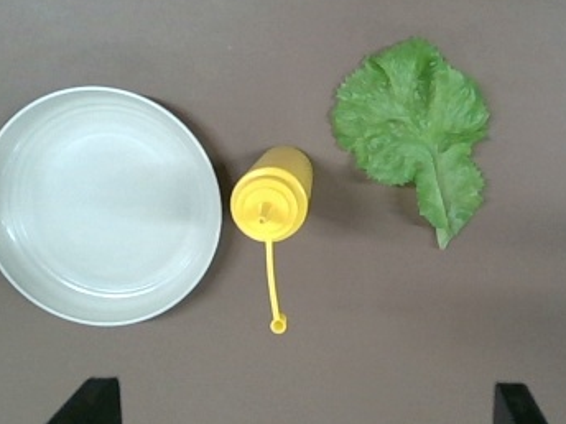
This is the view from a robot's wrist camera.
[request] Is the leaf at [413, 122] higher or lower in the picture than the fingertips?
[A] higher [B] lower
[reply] A
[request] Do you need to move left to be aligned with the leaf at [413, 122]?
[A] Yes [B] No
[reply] B
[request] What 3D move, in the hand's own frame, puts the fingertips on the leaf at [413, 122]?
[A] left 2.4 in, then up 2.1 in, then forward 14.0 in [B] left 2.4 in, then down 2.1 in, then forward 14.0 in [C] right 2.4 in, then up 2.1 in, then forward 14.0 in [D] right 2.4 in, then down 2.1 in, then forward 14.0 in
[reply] C
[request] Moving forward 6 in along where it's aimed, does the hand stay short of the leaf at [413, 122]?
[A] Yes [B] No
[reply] A
